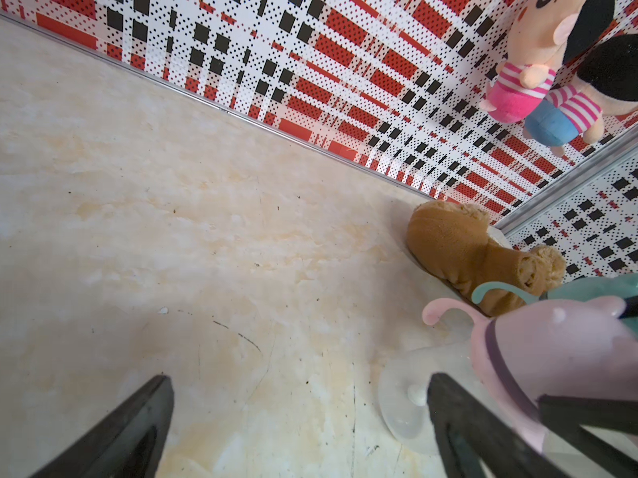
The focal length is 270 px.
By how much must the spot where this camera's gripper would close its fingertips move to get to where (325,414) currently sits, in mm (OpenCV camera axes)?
(12, 92, 138)

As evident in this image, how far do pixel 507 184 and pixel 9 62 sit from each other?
95.2 centimetres

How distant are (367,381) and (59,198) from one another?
1.061 ft

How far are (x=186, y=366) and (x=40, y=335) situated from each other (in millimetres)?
94

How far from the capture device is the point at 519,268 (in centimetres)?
36.6

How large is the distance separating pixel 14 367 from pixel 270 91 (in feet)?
1.529

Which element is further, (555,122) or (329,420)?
(555,122)

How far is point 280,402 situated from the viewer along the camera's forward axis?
219 mm

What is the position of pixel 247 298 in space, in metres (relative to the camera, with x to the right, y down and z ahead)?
(-0.070, 0.054, 0.256)

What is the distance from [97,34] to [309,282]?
17.79 inches

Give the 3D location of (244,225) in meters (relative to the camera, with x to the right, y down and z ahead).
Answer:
(-0.087, -0.015, 0.307)

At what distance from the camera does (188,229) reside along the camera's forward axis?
264mm

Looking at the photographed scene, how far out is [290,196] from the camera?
0.384m

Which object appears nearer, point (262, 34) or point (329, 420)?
point (329, 420)

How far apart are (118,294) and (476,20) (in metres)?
0.595

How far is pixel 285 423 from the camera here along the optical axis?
21.2 cm

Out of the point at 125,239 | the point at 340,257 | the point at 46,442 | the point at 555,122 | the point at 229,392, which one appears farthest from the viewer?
the point at 555,122

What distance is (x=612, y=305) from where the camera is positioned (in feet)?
0.566

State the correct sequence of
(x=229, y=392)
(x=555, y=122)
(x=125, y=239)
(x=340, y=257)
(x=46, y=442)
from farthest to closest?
(x=555, y=122)
(x=340, y=257)
(x=125, y=239)
(x=229, y=392)
(x=46, y=442)

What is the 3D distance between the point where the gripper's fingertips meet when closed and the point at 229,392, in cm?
13.8

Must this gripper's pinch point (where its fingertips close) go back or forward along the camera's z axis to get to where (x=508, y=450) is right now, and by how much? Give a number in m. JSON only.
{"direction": "back", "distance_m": 0.030}

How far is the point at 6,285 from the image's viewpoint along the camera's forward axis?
0.542 feet

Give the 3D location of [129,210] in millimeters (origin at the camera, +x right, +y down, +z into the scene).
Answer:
(-181, -25, 242)

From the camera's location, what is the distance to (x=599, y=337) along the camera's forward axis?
6.08 inches

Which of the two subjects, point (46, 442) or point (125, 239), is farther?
point (125, 239)

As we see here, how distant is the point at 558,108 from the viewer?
0.498 meters

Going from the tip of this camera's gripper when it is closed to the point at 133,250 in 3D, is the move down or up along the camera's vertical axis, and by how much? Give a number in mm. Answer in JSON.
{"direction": "up", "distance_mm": 40}
